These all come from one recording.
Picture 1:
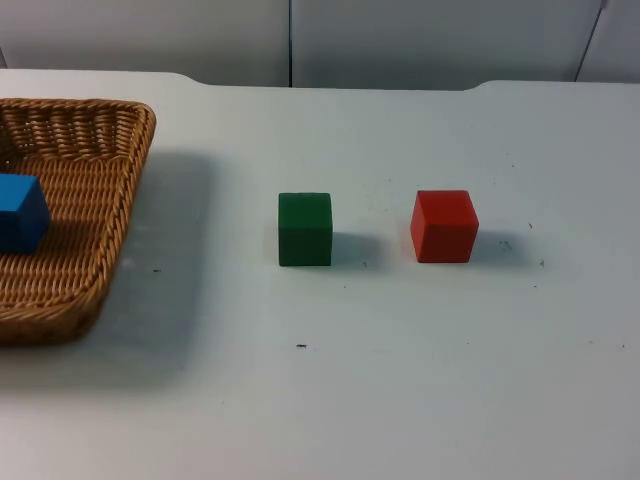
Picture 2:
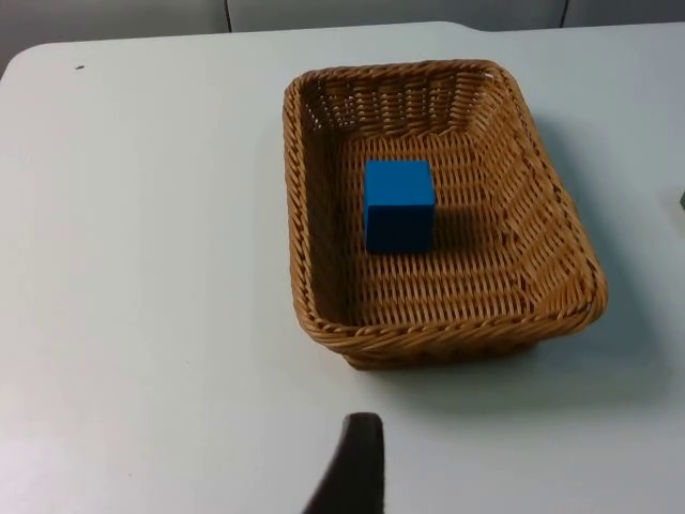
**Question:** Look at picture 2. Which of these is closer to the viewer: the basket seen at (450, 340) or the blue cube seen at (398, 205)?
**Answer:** basket

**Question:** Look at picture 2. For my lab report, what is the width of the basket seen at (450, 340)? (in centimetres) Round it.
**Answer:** 20

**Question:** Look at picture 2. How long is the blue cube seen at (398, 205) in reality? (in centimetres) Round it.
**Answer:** 7

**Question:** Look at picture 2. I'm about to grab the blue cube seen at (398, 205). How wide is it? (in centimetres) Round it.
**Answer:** 5

